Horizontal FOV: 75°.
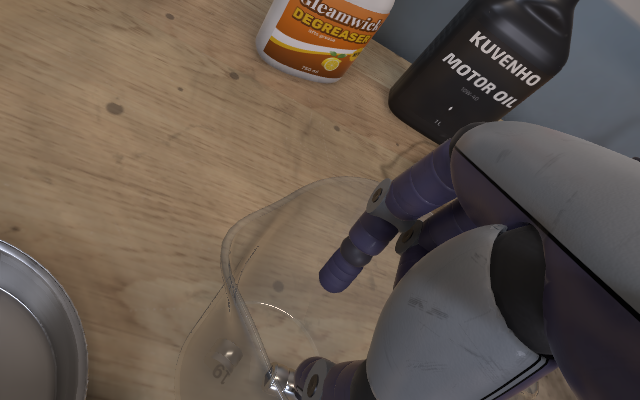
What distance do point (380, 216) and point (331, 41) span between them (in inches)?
11.22

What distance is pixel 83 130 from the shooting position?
291mm

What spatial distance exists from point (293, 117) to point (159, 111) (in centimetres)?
12.9

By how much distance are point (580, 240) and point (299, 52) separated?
383 mm

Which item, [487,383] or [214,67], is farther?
[214,67]

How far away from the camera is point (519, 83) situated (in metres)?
0.435

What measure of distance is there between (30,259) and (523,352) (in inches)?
8.48

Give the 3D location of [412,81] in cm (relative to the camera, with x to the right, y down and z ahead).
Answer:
(10.4, -13.3, 46.7)

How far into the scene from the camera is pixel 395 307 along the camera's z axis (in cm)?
9.2

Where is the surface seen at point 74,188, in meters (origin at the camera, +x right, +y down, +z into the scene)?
(-0.158, -0.007, 0.268)

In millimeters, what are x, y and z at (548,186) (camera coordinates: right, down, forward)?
(44, -3, 79)

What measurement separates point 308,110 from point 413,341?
36.2 centimetres

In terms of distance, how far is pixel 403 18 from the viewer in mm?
551

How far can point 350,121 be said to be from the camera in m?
0.453

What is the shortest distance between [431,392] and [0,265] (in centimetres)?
21.3

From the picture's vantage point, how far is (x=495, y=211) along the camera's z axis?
92mm

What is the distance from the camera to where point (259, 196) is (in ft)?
1.113

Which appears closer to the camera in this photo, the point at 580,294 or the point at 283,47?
the point at 580,294

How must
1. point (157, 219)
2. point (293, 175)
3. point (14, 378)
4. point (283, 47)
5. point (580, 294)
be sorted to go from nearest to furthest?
point (580, 294) → point (14, 378) → point (157, 219) → point (293, 175) → point (283, 47)

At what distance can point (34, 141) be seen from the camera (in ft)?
0.886

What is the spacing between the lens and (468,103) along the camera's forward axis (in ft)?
1.521

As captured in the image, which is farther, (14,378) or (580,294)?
(14,378)

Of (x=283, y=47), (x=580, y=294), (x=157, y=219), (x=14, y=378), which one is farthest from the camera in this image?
(x=283, y=47)
